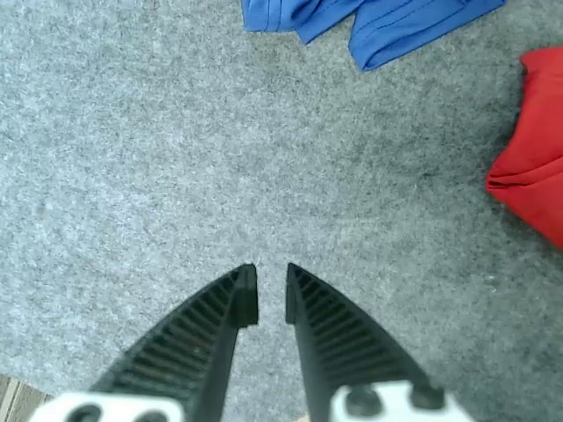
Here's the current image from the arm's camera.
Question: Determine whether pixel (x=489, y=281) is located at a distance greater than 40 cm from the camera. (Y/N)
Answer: N

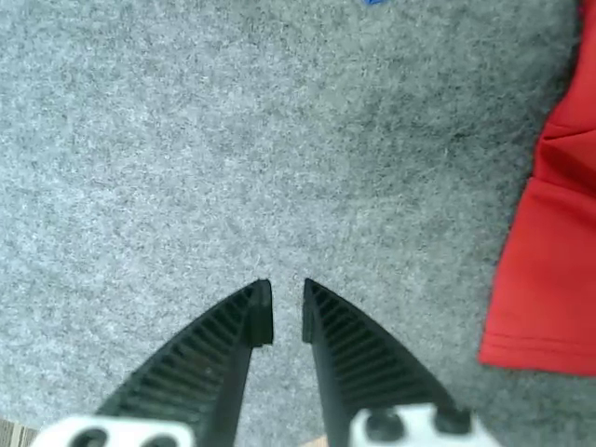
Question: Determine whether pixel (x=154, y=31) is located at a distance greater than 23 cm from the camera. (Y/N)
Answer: N

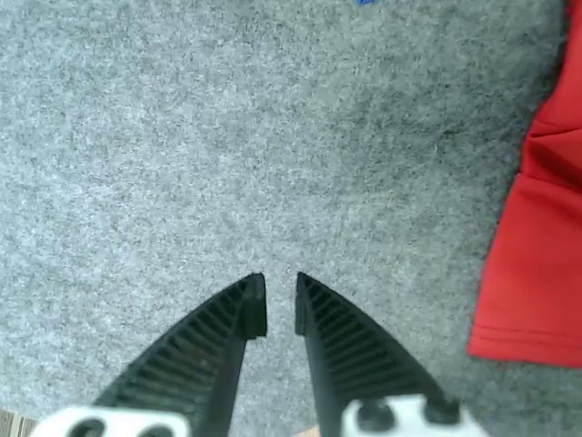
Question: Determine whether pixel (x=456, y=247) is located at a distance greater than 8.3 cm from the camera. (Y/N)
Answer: Y

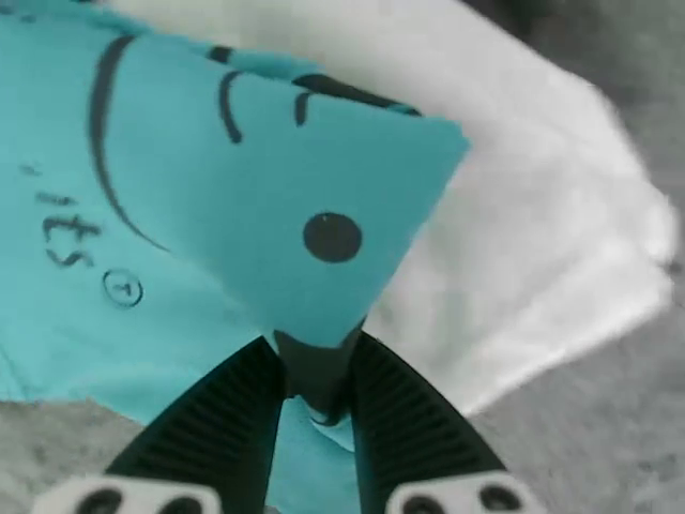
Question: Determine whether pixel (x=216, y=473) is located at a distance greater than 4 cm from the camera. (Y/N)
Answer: Y

